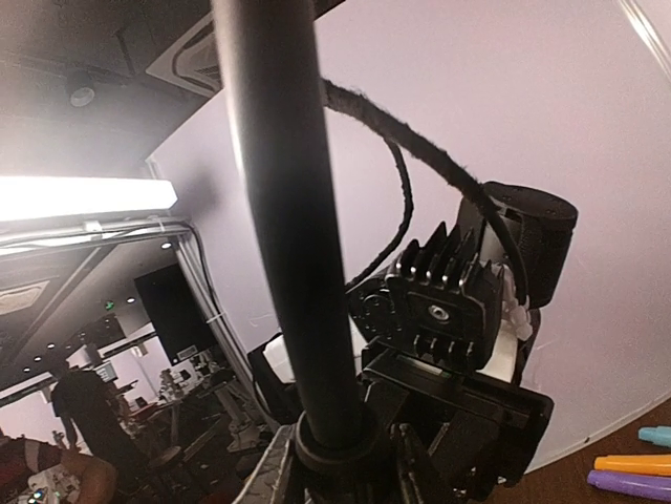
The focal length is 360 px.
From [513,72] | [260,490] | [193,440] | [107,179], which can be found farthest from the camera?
[193,440]

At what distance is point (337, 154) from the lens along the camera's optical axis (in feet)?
1.981

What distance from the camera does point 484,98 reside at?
52.1 cm

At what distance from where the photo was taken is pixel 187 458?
2.667m

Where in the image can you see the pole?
[282, 210]

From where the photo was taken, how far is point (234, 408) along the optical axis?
1.247 meters

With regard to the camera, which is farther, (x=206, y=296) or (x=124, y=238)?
(x=206, y=296)

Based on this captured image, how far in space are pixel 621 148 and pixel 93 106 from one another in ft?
8.543

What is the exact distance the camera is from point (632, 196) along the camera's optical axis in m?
0.464

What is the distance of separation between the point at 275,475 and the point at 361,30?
663 millimetres

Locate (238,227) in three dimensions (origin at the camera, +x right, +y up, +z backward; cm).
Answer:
(-19.8, 4.3, -67.2)

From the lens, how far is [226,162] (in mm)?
664

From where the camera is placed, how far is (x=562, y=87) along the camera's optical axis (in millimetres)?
479

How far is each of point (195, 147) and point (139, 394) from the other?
10.935 ft

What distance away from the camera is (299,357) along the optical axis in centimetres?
5.8

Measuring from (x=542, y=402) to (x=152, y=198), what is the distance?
61.8 cm

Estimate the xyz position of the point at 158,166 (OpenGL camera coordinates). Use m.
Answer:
(-0.408, 0.186, -0.714)

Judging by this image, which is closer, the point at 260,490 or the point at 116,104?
the point at 260,490
